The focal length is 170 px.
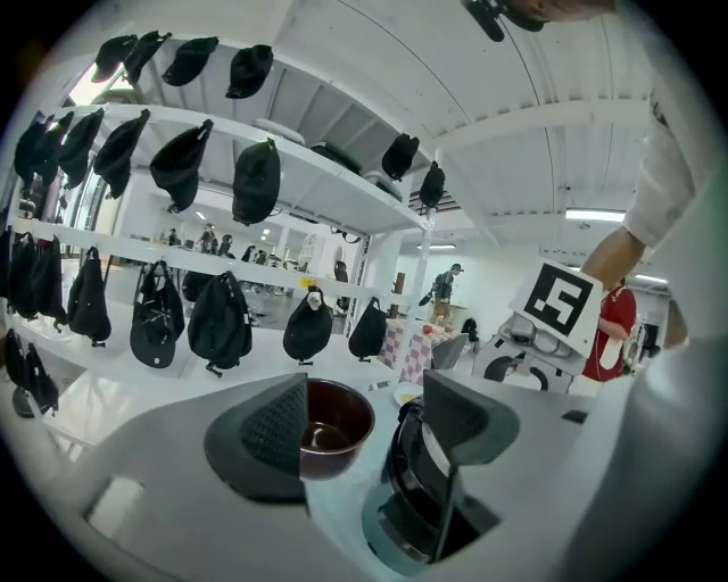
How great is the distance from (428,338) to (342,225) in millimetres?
1052

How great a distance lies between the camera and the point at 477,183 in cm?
214.5

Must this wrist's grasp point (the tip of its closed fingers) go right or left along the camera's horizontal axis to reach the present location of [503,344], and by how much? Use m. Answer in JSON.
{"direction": "right", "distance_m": 0.153}

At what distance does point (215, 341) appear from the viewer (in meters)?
0.345

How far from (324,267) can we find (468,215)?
137.91 inches

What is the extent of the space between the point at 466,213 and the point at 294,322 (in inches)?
129.27

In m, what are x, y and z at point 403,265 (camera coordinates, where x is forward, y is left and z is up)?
(4.983, -1.087, 0.697)

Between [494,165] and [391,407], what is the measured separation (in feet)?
9.265

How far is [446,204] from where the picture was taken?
3.641m

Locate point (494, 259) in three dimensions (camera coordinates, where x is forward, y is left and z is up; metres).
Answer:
(3.660, -3.162, 0.725)

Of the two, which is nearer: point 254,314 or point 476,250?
point 254,314

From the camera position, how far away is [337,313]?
357.2 centimetres

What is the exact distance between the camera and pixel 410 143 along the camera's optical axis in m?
0.640

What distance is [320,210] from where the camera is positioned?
3.357ft

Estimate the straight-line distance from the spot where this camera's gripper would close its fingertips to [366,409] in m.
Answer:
0.319

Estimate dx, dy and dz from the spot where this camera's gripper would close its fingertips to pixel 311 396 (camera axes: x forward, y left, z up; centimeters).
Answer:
(27.2, 14.7, -21.8)

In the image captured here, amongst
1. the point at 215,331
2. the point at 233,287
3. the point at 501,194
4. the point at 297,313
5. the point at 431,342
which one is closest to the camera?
the point at 215,331

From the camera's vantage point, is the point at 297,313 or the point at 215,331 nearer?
the point at 215,331

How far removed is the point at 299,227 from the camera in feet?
17.191

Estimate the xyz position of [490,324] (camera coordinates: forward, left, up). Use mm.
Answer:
(3500, -2931, -842)

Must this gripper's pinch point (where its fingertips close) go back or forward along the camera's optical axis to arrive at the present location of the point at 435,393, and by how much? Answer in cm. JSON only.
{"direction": "back", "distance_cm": 3.5}

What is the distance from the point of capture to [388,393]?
1.965 ft

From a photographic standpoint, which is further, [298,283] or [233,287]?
[298,283]

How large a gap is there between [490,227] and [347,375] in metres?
3.853

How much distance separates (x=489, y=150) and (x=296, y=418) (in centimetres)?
269.1

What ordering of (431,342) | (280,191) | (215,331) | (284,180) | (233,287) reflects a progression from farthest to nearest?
(431,342) → (280,191) → (284,180) → (233,287) → (215,331)

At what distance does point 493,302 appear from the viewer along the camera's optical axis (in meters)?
3.543
